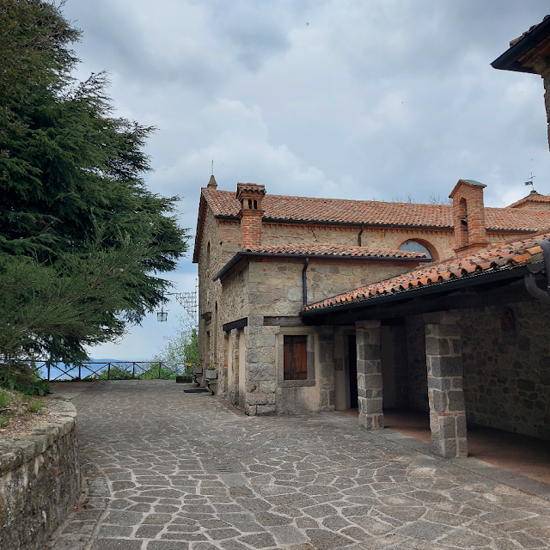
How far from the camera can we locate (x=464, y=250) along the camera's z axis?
46.3ft

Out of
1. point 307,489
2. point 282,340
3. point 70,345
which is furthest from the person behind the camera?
point 70,345

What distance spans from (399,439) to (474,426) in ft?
7.07

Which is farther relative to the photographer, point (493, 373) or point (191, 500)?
point (493, 373)

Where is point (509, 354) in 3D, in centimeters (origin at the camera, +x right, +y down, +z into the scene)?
(430, 146, 826)

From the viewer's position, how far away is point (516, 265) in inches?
176

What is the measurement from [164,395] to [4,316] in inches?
410

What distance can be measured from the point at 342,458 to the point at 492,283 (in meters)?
3.30

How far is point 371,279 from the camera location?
12031 millimetres

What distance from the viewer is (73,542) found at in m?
3.76

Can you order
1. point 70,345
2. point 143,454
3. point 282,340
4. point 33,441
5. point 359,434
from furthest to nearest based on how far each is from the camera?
point 70,345
point 282,340
point 359,434
point 143,454
point 33,441

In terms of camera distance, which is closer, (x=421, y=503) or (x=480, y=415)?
(x=421, y=503)

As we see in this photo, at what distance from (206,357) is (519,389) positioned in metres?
13.1

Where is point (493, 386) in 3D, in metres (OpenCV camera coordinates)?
(4.22, 2.15, 8.67)

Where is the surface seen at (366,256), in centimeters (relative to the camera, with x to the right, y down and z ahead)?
(236, -48, 1159)

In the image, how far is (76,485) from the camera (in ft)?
16.0

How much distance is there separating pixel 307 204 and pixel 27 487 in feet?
53.3

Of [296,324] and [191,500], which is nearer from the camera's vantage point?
[191,500]

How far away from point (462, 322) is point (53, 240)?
35.2ft

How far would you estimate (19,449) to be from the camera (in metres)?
3.27

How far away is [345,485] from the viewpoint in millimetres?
5406

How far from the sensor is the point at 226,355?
14953mm

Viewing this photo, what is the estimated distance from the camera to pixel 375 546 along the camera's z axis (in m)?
3.76
